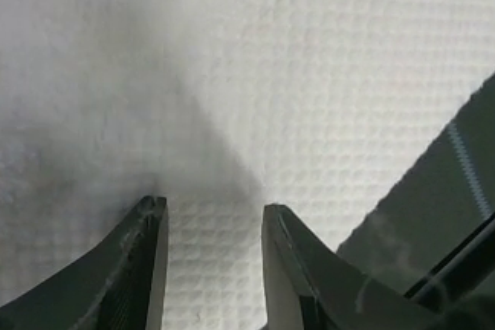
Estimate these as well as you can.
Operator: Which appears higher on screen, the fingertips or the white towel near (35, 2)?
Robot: the white towel near (35, 2)
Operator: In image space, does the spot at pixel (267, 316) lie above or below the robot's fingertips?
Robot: below
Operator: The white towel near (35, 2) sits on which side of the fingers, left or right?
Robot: left
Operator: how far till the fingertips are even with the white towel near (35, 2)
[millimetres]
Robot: approximately 24 millimetres
